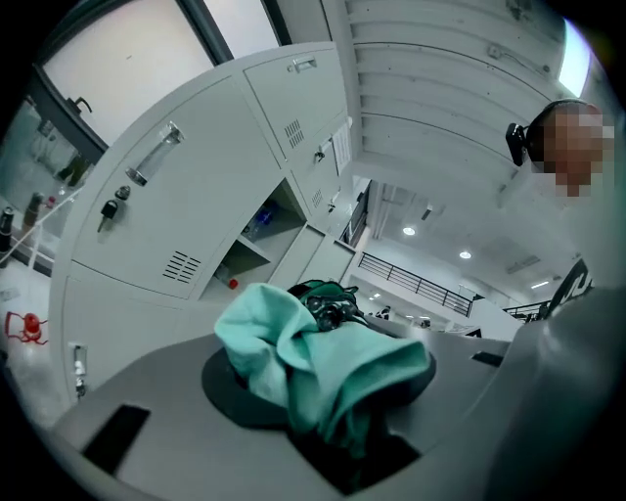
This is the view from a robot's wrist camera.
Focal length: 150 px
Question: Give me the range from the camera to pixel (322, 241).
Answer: about 0.62 meters

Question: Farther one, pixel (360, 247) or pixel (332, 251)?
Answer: pixel (360, 247)

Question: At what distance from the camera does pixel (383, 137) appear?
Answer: about 1.38 meters

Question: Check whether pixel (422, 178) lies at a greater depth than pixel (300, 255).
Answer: yep

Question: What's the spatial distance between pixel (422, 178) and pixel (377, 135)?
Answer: about 0.72 meters

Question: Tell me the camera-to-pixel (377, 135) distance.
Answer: about 1.40 meters

